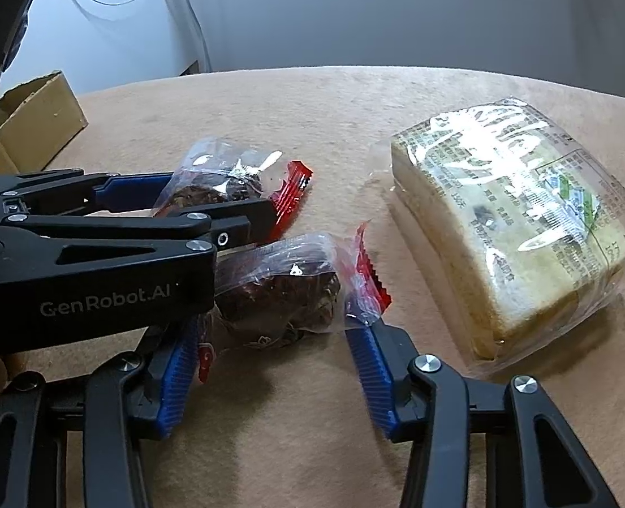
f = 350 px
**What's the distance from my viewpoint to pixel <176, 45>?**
about 626 millimeters

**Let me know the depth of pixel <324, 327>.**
about 122 millimeters

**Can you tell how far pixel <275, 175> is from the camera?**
about 176 millimeters

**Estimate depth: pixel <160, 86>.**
about 304 millimeters

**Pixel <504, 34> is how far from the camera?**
about 506 millimeters

